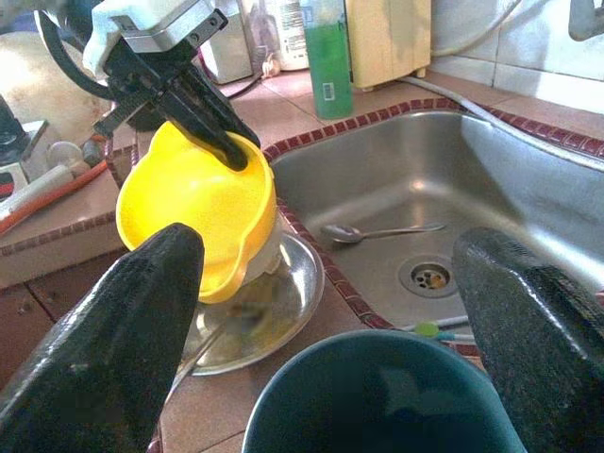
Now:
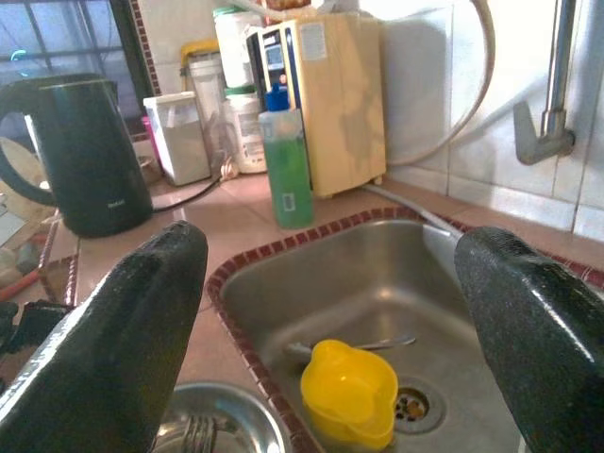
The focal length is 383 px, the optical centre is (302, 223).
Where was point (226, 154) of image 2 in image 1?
[267, 50]
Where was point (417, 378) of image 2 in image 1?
[441, 257]
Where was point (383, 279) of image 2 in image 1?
[419, 170]
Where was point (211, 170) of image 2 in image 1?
[253, 68]
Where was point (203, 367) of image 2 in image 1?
hidden
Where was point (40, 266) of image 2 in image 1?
[106, 155]
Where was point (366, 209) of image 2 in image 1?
[406, 100]
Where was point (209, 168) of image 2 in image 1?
[251, 66]
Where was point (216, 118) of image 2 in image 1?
[257, 10]
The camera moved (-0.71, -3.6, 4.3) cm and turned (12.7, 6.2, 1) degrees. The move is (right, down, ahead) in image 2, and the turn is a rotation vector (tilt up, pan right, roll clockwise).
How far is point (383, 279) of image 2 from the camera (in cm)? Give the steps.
Match in image 1: (419, 170)
Lens distortion: small
With the camera's turn undone = (419, 170) rotated by (-12.7, -6.2, -1) degrees = (374, 254)
Shift in y = 254 − 279 = -25 px
Pixels from centre = 254 − 223 = 31 px
Depth = (focal length × move down − pixels from centre × move ahead) / shift = (383 × (-3.6) − 31 × 4.3) / (-25) = (-1378.8 − 133.3) / (-25) = -1512.1 / (-25) = 60.5 cm
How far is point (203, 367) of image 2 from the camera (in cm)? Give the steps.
Match in image 1: hidden, so can't triangulate
Depth by eye ≈ 33.5 cm
